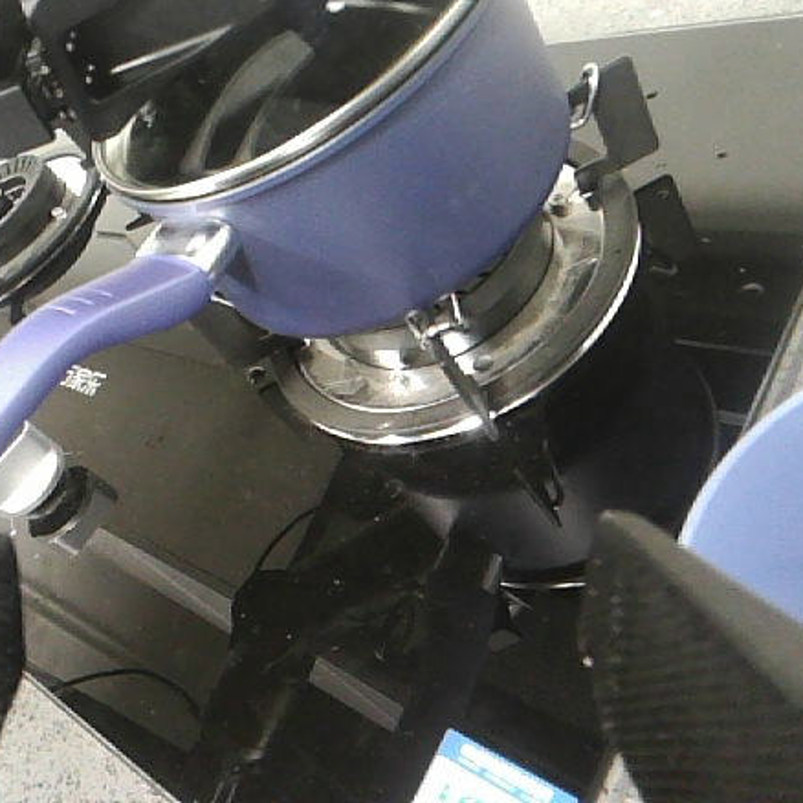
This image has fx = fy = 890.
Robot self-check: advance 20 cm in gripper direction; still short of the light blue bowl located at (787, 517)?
No

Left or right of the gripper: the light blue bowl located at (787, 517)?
Hmm, right.

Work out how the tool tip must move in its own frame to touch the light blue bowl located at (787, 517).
The gripper should go 11.7 cm right, 4.6 cm down and 9.1 cm forward.

